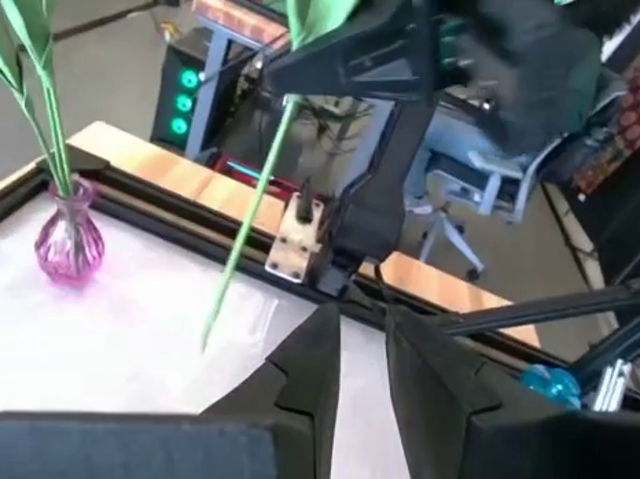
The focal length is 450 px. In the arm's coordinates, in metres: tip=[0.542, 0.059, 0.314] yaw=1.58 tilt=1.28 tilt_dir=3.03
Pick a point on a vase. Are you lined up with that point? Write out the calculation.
Vase: pixel (69, 246)
Where the gripper would land if lowered straight down: below the image
Offset right in the image ~ -0.178 m
Offset up in the image ~ 0.260 m
Image right, in the arm's axes = (cos(yaw), sin(yaw)) = (cos(1.58), sin(1.58)) = (-0.009, 1.000)
Image up, in the arm's axes = (-sin(yaw), cos(yaw)) = (-1.000, -0.009)
Move = offset right * image right + offset up * image up = -0.178 * (-0.009, 1.000) + 0.260 * (-1.000, -0.009) = (-0.258, -0.180) m
Goal = tip + move = (0.542, 0.059) + (-0.258, -0.180) = (0.284, -0.121) m
Length of the move = sqrt((-0.258)**2 + (-0.180)**2) = 0.315 m
Lined up (within 0.02 m)? 0.315 >= 0.02, so no
